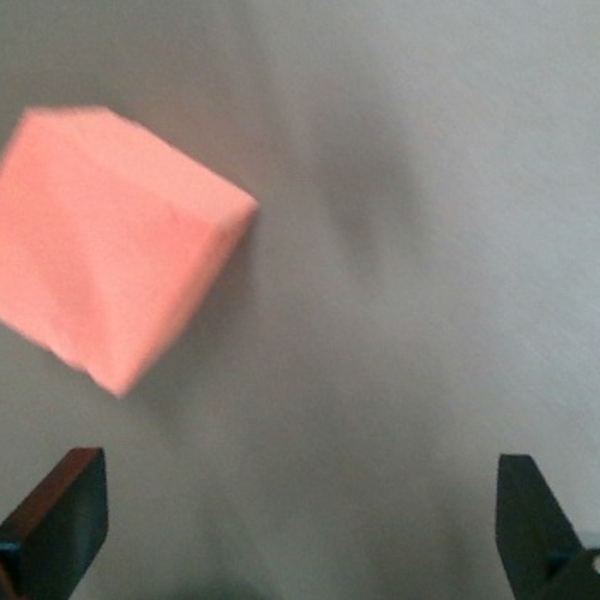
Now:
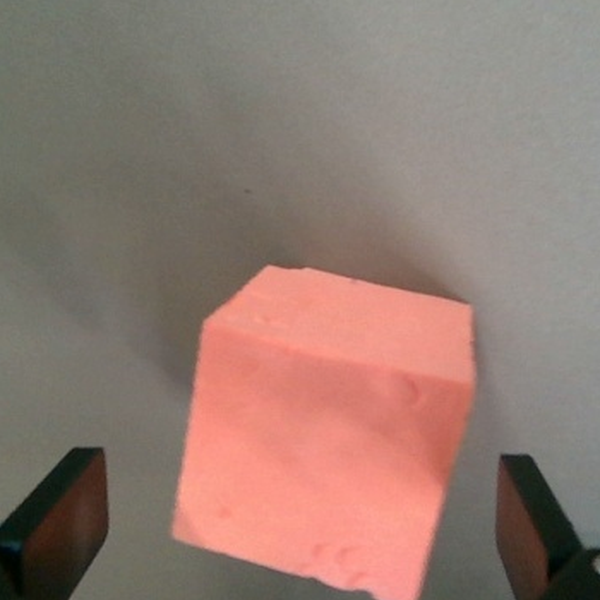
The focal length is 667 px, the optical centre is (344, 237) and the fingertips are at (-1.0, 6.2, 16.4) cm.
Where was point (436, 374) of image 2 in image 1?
[193, 211]
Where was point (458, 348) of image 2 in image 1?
[223, 209]
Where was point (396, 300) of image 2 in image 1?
[196, 170]
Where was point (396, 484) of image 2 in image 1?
[139, 289]
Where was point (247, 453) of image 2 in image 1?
[26, 230]
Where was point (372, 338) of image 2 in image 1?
[159, 179]
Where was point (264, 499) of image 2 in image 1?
[28, 272]
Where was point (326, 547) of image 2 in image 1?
[66, 325]
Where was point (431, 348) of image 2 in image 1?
[201, 200]
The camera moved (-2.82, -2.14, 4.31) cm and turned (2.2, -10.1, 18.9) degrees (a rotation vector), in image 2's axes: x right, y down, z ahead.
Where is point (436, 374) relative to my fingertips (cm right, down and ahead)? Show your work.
Match in image 1: (193, 211)
Lens distortion: small
Corrected for the turn = (193, 211) rotated by (-2.2, 10.1, -18.9) degrees = (315, 267)
Parallax in x = 315 - 436 = -121 px
Pixels from centre = 315 - 344 = -29 px
Depth = (focal length × move right - pixels from centre × move ahead) / parallax = (667 × (-2.82) - (-29) × 4.31) / (-121) = (-1880.94 - (-124.99)) / (-121) = -1755.95 / (-121) = 14.5 cm
Right of the camera = (x - centre x) × depth / focal length = (436 - 344) × 14.5 / 667 = 2.0 cm
Down from the camera = (y - centre y) × depth / focal length = (374 - 237) × 14.5 / 667 = 3.0 cm
From the fingertips = (right, down, depth) - fingertips = (2.0, 3.0, 14.5) - (-1.0, 6.2, 16.4) = (3.0, -3.2, -1.9) cm
If I closed now, would that point be between the fingertips? no
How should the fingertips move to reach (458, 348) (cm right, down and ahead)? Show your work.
Match in image 1: (223, 209)
Lens distortion: small
Corrected for the turn = (223, 209) rotated by (-2.2, 10.1, -18.9) degrees = (341, 255)
Parallax in x = 341 - 458 = -117 px
Pixels from centre = 341 - 344 = -3 px
Depth = (focal length × move right - pixels from centre × move ahead) / parallax = (667 × (-2.82) - (-3) × 4.31) / (-117) = (-1880.94 - (-12.93)) / (-117) = -1868.01 / (-117) = 16.0 cm
Right of the camera = (x - centre x) × depth / focal length = (458 - 344) × 16.0 / 667 = 2.7 cm
Down from the camera = (y - centre y) × depth / focal length = (348 - 237) × 16.0 / 667 = 2.7 cm
From the fingertips = (right, down, depth) - fingertips = (2.7, 2.7, 16.0) - (-1.0, 6.2, 16.4) = (3.7, -3.5, -0.4) cm
If I closed now, would that point be between the fingertips? no
